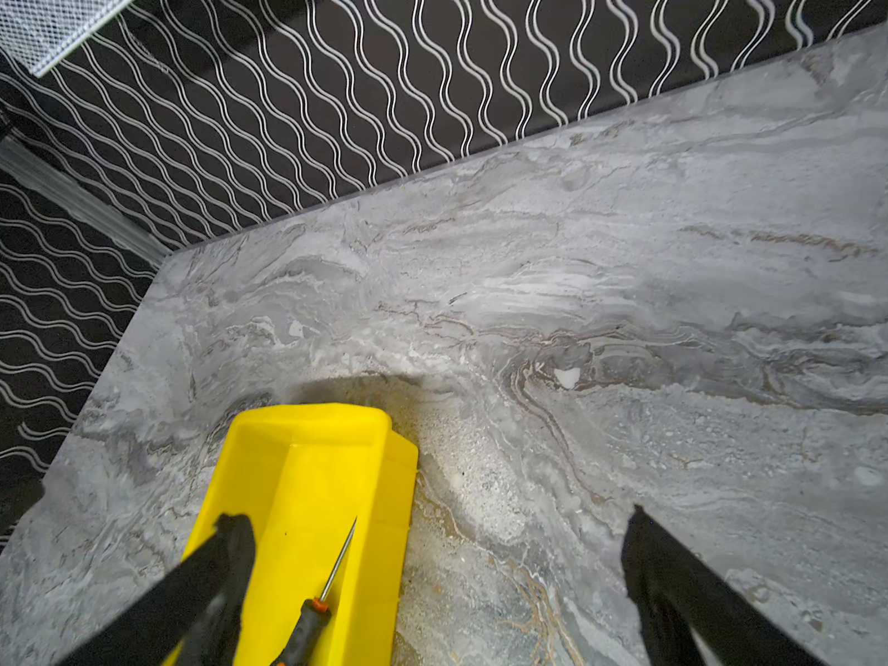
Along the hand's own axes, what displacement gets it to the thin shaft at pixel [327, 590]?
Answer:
left 0.094 m, down 0.243 m and forward 0.126 m
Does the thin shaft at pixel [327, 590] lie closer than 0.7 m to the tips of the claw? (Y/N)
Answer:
Y
